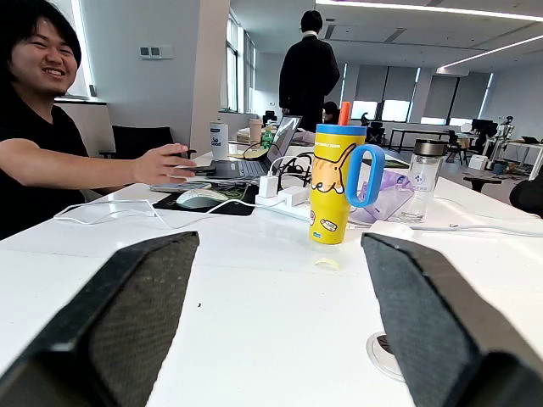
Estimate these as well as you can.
What's the depth to the yellow tumbler at pixel [332, 186]? Give it in millimeters.
Answer: 440 mm
Is pixel [249, 319] or is pixel [58, 253] the farther one from the camera?
Answer: pixel [58, 253]
Quick sanity check: pixel [529, 220] more than 1000 mm out from the camera? Write 1 for yes and 0 for no.
Answer: 0
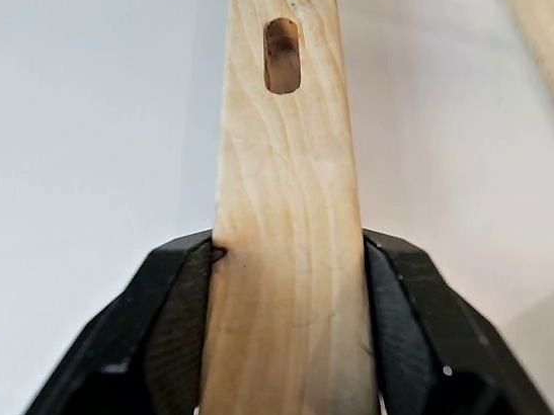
What's the depth to pixel [323, 172]? Give it in millimeters.
Answer: 89 mm
Is pixel [270, 230] or is pixel [245, 9] the farther one from the camera?
Answer: pixel [245, 9]
Quick sanity check: the leg at pixel [290, 205] more than 60 mm out from the camera? Write 1 for yes and 0 for no.
Answer: 1
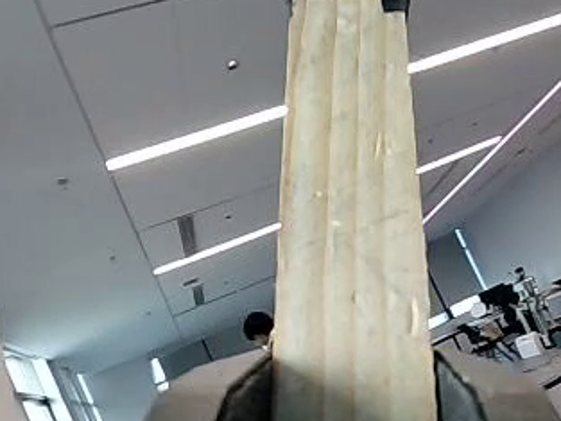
What's the depth to the leg at pixel [348, 201]? Give it in millimeters.
Answer: 105 mm
Is pixel [178, 412] or is pixel [330, 369] the farther one from the camera?
Answer: pixel [330, 369]
Quick sanity check: pixel [384, 70] more than 300 mm out from the camera? Write 1 for yes and 0 for no.
Answer: 0
